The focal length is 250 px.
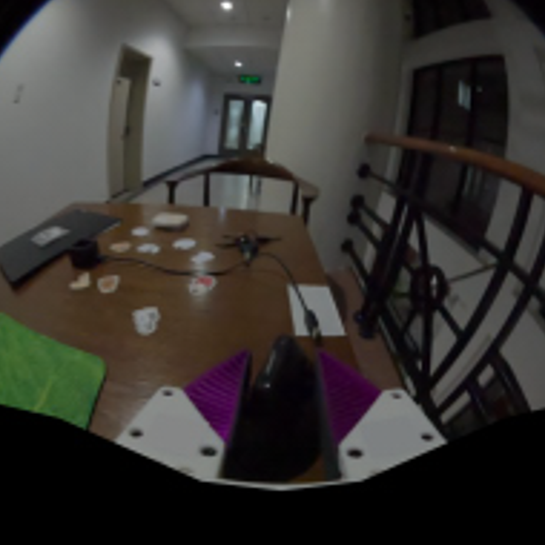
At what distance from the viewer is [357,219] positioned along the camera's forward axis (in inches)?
54.87

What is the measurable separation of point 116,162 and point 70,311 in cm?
340.5

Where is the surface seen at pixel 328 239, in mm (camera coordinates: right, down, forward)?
(334, -197, 1470)

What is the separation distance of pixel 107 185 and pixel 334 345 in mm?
3096

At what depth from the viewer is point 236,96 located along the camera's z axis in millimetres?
5099

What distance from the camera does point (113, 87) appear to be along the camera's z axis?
5.665 ft

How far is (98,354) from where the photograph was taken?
19.9 centimetres

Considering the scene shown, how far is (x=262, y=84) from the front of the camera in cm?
494.5

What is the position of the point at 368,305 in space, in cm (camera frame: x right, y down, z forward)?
(45.7, 16.0, 113.4)

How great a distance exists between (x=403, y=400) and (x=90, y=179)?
9.586ft

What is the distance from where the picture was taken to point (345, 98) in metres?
1.051

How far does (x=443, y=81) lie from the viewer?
279.0cm

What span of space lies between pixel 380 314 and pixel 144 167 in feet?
12.038

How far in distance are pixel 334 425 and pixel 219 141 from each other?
677.2 cm

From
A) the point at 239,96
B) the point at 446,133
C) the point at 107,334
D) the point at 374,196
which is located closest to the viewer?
the point at 107,334

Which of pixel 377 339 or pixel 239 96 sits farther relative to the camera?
pixel 239 96

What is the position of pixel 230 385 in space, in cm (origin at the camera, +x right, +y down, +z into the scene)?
(-2.0, 5.3, 10.9)

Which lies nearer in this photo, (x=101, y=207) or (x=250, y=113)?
(x=101, y=207)

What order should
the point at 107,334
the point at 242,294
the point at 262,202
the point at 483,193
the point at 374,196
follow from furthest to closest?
the point at 483,193 → the point at 262,202 → the point at 374,196 → the point at 242,294 → the point at 107,334

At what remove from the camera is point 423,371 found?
0.637 meters

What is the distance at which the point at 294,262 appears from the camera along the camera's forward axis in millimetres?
414

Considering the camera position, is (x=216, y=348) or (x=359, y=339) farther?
(x=359, y=339)

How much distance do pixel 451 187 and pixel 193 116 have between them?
17.429ft
